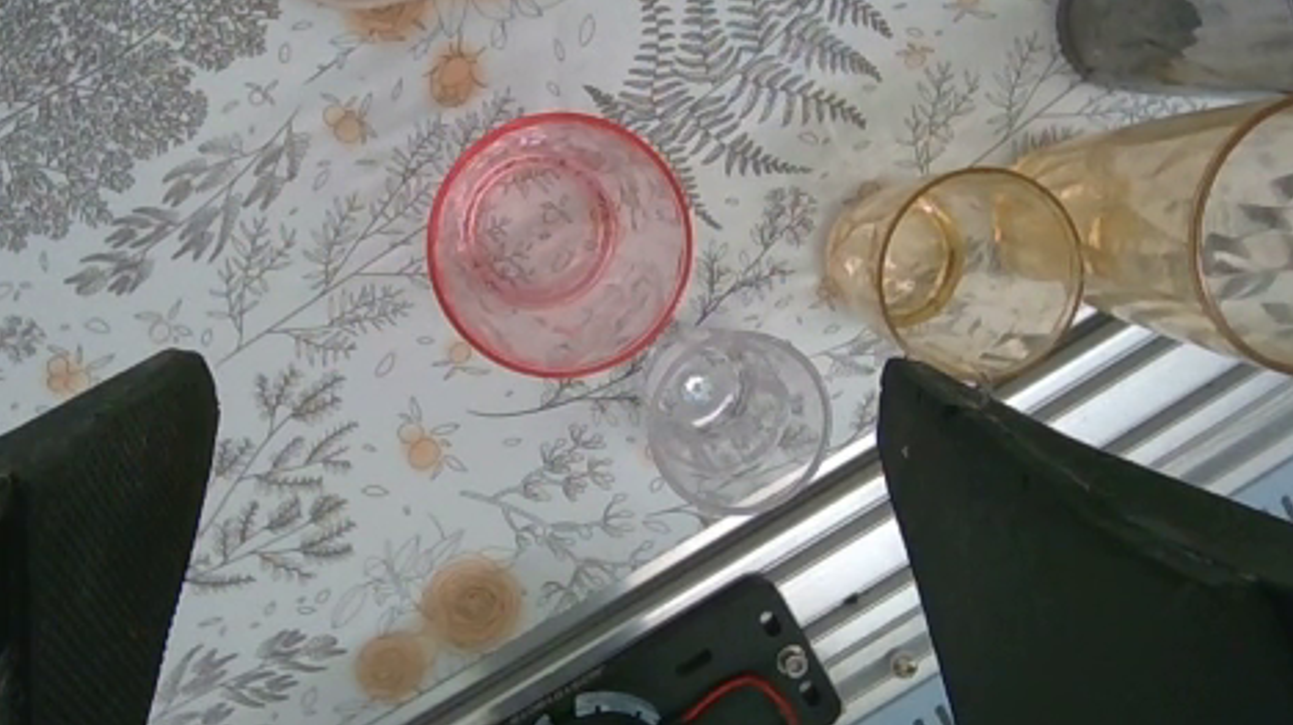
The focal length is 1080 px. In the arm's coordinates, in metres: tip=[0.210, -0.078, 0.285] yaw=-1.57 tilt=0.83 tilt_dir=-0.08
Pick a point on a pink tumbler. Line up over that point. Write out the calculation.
Pink tumbler: pixel (561, 243)
Where the gripper would land: (493, 260)
Error right in the picture ≈ 0.027 m
Error up in the picture ≈ 0.006 m
Picture right, in the arm's axes = (cos(yaw), sin(yaw)) = (cos(-1.57), sin(-1.57)) = (0.001, -1.000)
Picture up, in the arm's axes = (-sin(yaw), cos(yaw)) = (1.000, 0.001)
Move = error right * picture right + error up * picture up = 0.027 * (0.001, -1.000) + 0.006 * (1.000, 0.001) = (0.006, -0.027) m
New position = tip + move = (0.210, -0.078) + (0.006, -0.027) = (0.216, -0.105) m
Length of the move = sqrt(0.006^2 + (-0.027)^2) = 0.028 m
Lined up before moving (within 0.02 m)? 0.028 >= 0.02, so no
